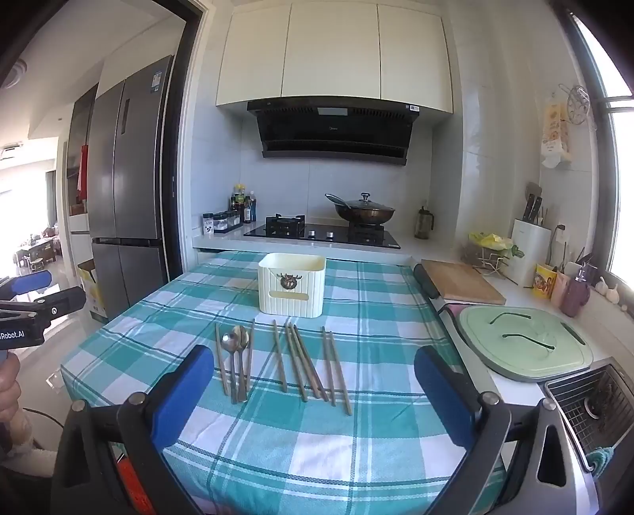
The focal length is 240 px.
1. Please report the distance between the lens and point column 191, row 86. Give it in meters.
0.782 m
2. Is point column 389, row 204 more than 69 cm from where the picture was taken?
yes
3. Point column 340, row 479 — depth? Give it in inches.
8.6 in
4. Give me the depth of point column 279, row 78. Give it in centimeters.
94.7 cm
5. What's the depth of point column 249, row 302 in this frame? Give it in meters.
0.660 m
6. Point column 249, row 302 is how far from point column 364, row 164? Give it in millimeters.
1173 mm
